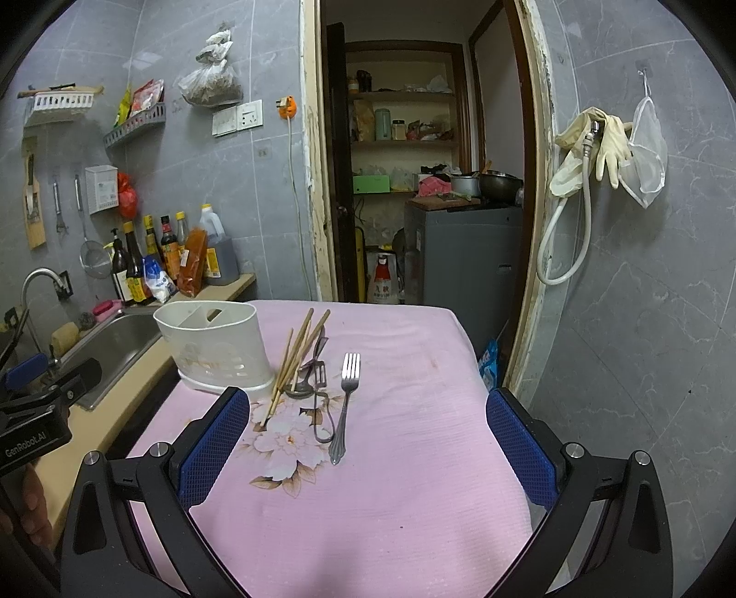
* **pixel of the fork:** (345,405)
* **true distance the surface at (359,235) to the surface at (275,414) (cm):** 158.8
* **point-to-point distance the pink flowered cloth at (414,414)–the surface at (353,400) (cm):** 8.3
